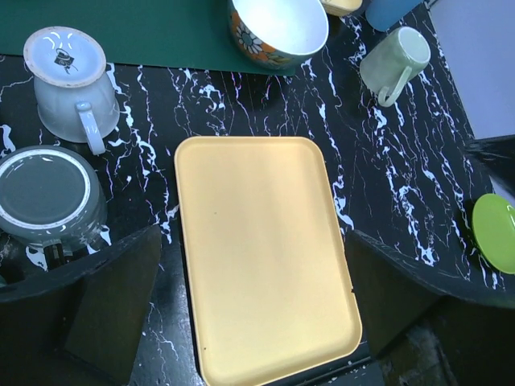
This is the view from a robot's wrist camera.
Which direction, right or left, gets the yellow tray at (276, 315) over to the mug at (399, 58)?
Right.
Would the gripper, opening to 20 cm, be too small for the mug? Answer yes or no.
No.
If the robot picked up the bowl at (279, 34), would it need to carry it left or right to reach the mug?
Right.
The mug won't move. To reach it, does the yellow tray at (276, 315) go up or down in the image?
Up.
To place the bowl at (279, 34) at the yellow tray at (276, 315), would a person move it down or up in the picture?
Down.
